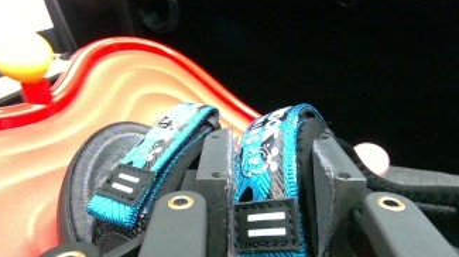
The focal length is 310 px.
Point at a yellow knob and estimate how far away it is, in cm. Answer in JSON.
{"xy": [20, 55], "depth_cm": 18.2}
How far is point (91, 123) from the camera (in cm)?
22.8
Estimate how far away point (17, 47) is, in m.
0.183
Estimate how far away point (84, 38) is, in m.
1.540
